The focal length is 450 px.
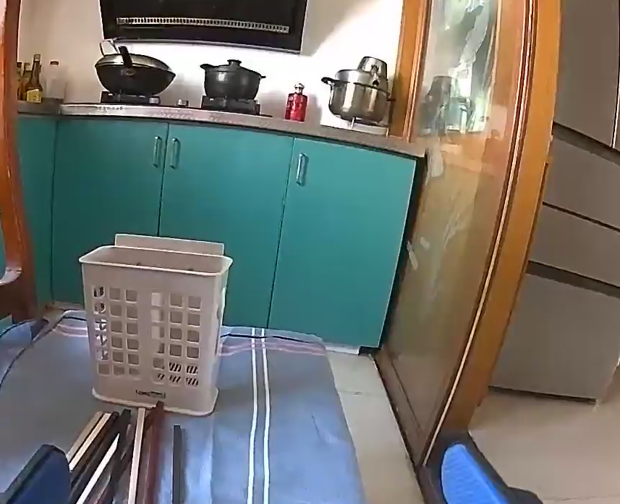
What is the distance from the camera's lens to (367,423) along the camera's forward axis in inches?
48.59

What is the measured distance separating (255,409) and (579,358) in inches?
61.88

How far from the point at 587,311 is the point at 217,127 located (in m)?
1.496

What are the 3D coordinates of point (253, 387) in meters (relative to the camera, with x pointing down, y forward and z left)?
(0.153, 0.488, 0.063)

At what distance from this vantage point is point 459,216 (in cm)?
115.5

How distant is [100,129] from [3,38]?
103.3cm

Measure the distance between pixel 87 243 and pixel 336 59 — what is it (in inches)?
51.80

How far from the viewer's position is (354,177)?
4.893 feet

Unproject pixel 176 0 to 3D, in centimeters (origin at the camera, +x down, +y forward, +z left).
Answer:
(-110.4, 163.4, 52.5)

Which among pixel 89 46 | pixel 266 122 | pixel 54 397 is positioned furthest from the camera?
pixel 89 46

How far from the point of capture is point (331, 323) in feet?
5.271

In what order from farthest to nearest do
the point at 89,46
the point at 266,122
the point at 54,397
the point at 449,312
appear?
the point at 89,46
the point at 266,122
the point at 449,312
the point at 54,397

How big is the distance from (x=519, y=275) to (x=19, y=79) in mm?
2121

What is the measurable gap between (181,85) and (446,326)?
1.481 metres

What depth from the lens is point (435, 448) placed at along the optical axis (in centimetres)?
103.6

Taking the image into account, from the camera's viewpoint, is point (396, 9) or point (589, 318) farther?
point (396, 9)

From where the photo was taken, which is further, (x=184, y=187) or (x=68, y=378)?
(x=184, y=187)

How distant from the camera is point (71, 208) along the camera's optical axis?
143.7cm

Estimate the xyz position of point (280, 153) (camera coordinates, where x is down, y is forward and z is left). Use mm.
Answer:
(-330, 1458, 93)

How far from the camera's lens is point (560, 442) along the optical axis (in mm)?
1274

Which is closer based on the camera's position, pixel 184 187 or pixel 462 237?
pixel 462 237

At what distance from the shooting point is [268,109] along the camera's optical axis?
1889mm

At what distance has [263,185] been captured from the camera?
4.847ft
